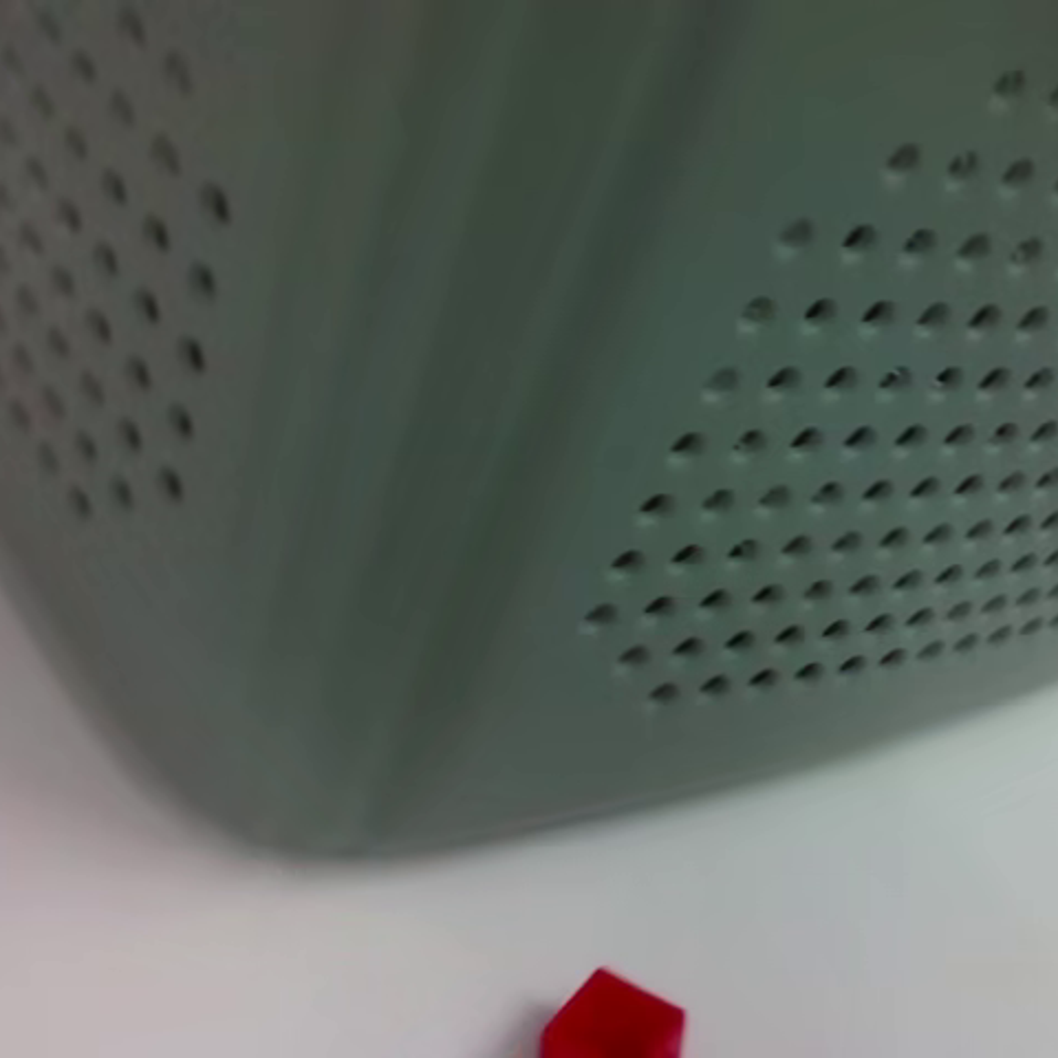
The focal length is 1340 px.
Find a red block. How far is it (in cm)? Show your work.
Location: (613, 1021)
Endpoints: (556, 1012), (684, 1012)
Size in pixels = 684 − 556 = 128 px
Real size ≈ 1.9 cm
Distance = focal length × real size ÷ size in pixels = 1340 × 1.9 ÷ 128 = 19.9 cm
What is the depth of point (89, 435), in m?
0.19
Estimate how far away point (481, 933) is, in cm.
21.3
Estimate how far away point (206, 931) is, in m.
0.20
